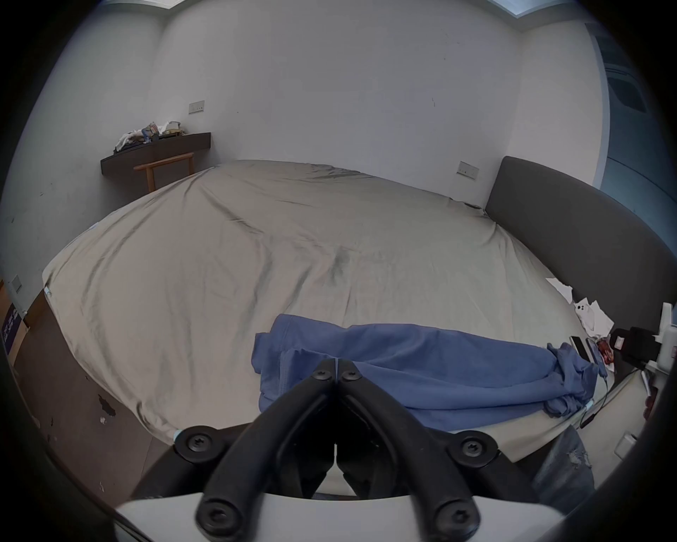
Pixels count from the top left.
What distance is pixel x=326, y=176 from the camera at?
Approximately 100.6 centimeters.
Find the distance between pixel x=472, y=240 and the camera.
Approximately 64.9 centimeters.
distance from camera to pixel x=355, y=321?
Approximately 27.4 centimeters.
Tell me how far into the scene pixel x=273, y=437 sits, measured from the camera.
Approximately 4.5 centimeters.
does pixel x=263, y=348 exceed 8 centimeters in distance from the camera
Yes.
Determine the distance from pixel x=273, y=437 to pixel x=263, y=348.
Approximately 17.3 centimeters.
